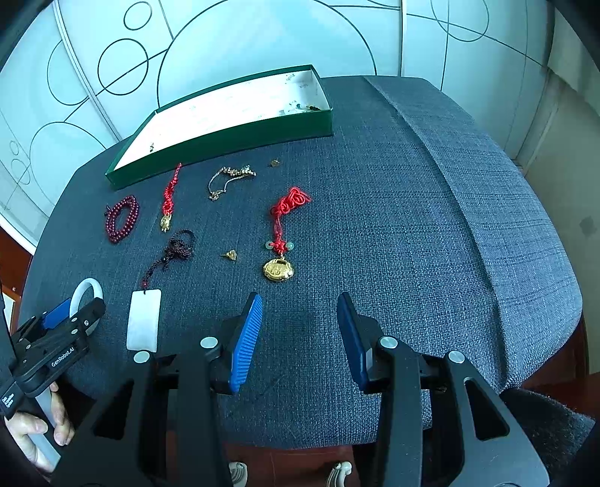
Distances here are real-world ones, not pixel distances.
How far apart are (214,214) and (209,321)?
10.1 centimetres

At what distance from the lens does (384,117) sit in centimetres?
25.8

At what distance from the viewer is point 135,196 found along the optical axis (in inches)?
9.79

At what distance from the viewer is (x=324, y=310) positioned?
0.478ft

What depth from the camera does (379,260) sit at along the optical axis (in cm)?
15.8

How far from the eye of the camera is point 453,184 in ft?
0.61

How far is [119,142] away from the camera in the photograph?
1.312ft

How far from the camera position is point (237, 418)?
0.11 m

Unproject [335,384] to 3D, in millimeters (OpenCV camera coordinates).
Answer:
(21, 85, 119)

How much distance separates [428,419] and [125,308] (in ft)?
0.84

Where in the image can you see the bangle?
[87, 287]

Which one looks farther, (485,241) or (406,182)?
(406,182)

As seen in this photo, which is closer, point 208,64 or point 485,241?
point 485,241

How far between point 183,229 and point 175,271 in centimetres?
4.4

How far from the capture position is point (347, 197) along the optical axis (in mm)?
192

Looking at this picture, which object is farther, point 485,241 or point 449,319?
point 485,241

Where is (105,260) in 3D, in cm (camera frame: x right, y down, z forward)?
(-22.9, 2.2, 19.9)

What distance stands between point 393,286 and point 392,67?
49.3 centimetres
